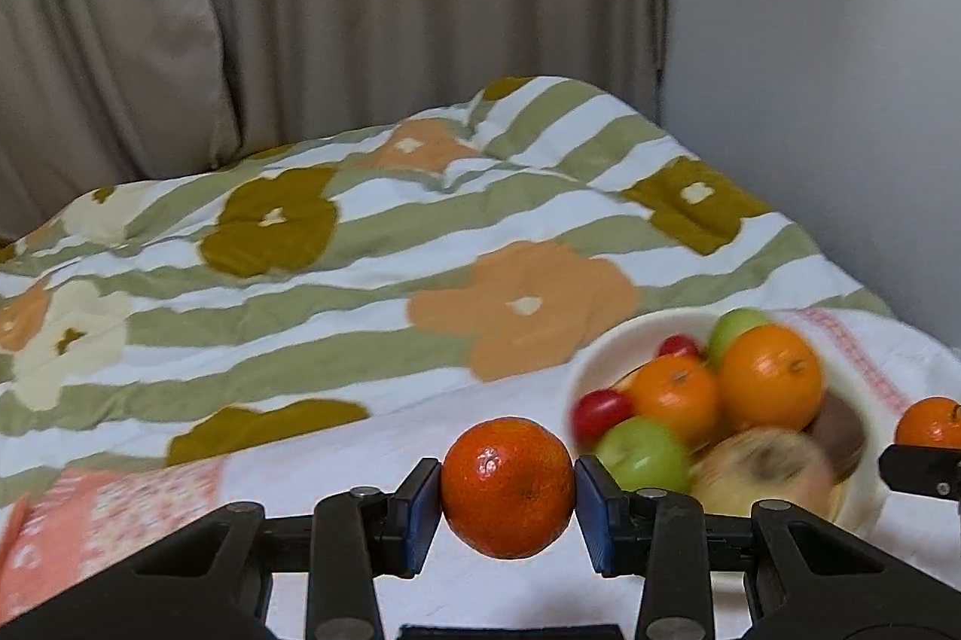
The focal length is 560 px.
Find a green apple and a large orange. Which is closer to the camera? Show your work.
Green apple: at (642, 454), depth ≈ 26.1 cm
Large orange: at (508, 474), depth ≈ 13.7 cm
Comparison: 13.7 < 26.1
Closer to the camera: large orange
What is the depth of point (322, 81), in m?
1.129
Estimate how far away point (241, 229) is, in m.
0.864
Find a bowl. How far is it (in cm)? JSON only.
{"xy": [625, 345], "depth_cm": 35.8}
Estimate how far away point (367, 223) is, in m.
0.808
